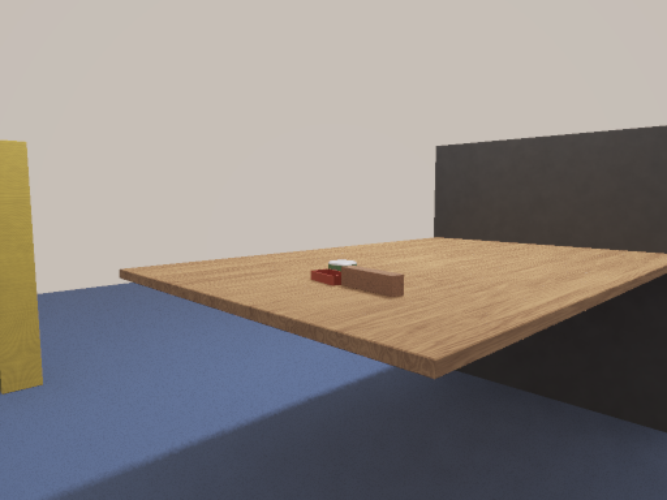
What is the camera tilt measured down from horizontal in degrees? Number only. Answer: 6
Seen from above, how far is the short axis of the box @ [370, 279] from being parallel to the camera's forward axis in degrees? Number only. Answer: 52
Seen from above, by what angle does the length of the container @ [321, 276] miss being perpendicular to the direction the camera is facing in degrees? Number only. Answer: 57
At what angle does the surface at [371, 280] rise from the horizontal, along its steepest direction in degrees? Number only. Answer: 89
